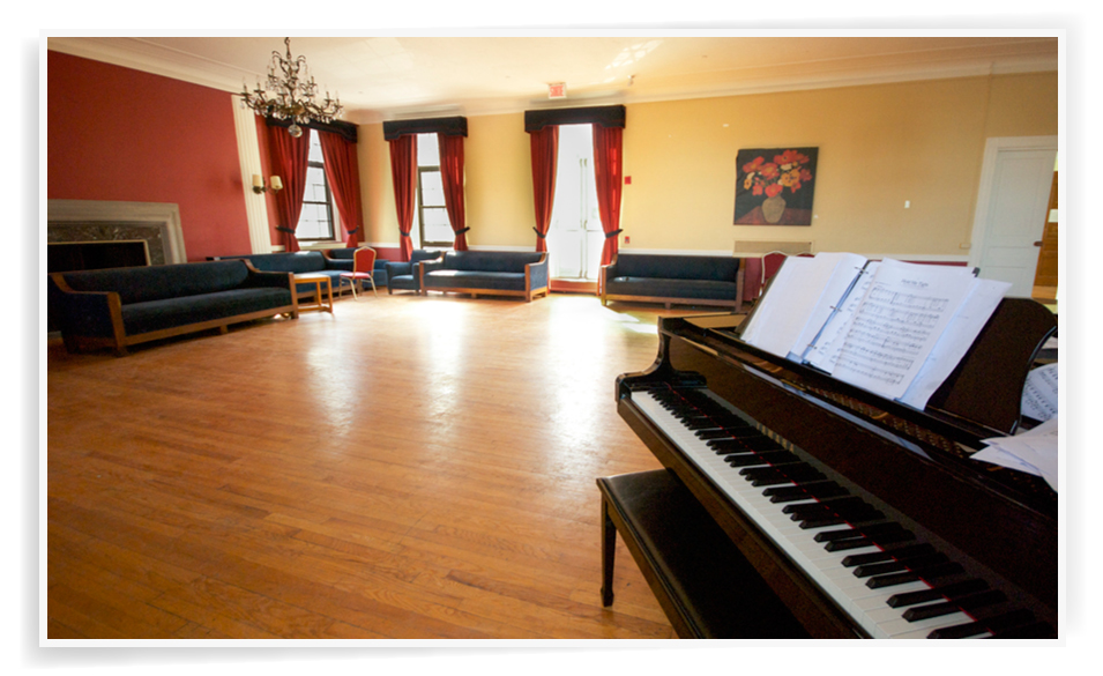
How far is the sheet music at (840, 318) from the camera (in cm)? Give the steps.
Endpoints: (869, 261), (819, 368)
Physical size ≈ 29.1 cm
Apparent size = √((869 - 819)² + (368 - 261)²) = 118 px
Focal length ≈ 490 px
Distance = focal length · physical size / apparent size = 490 · 29.1 / 118 = 120.8 cm
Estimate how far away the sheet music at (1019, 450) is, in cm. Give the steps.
Endpoints: (970, 456), (1057, 456)
Physical size ≈ 12.4 cm
Apparent size = 1057 - 970 = 87 px
Distance = focal length · physical size / apparent size = 490 · 12.4 / 87 = 69.8 cm
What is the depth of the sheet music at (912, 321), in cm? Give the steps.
Endpoints: (932, 265), (866, 391)
Physical size ≈ 30.0 cm
Apparent size = √((932 - 866)² + (391 - 265)²) = 142 px
Distance = focal length · physical size / apparent size = 490 · 30.0 / 142 = 103.5 cm
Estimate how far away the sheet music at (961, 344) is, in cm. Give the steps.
Endpoints: (994, 280), (913, 408)
Physical size ≈ 29.0 cm
Apparent size = √((994 - 913)² + (408 - 280)²) = 151 px
Distance = focal length · physical size / apparent size = 490 · 29.0 / 151 = 94.1 cm
